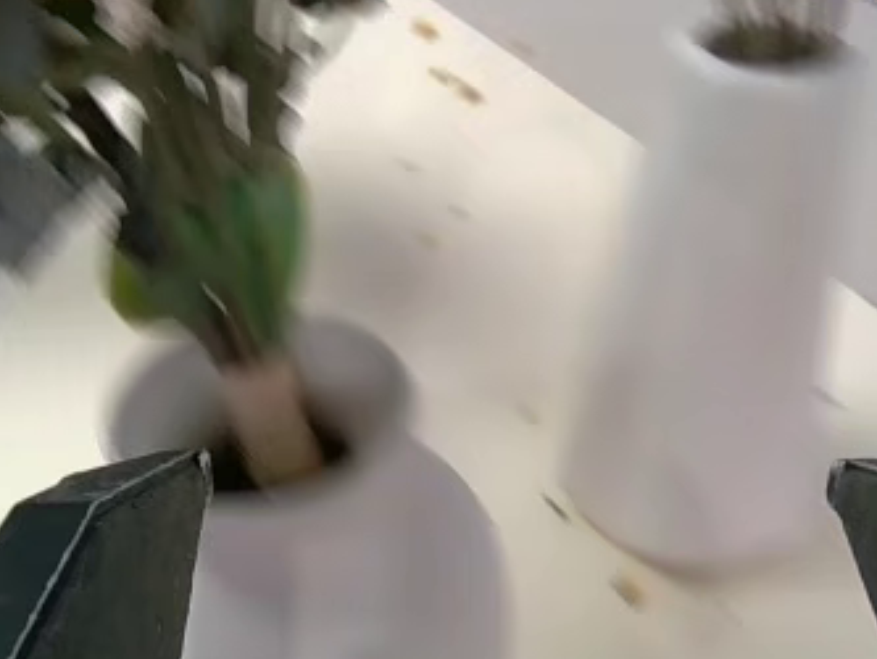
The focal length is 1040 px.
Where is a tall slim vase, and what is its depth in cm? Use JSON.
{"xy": [696, 449], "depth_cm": 29.3}
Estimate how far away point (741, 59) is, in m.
0.24
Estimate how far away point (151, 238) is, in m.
0.17
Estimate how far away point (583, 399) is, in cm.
31.3
